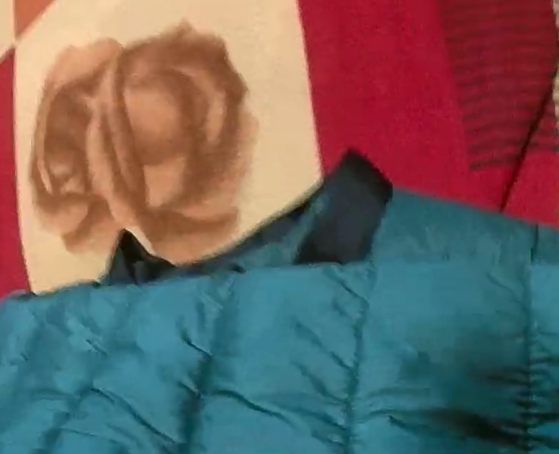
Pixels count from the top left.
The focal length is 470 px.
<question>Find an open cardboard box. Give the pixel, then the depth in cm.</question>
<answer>no open cardboard box in this image</answer>
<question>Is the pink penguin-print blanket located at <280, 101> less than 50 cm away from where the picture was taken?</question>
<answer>can't see any pink penguin-print blanket</answer>
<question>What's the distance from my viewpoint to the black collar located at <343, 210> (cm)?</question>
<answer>20.6 cm</answer>
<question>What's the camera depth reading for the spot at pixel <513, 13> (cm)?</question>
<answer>19.5 cm</answer>
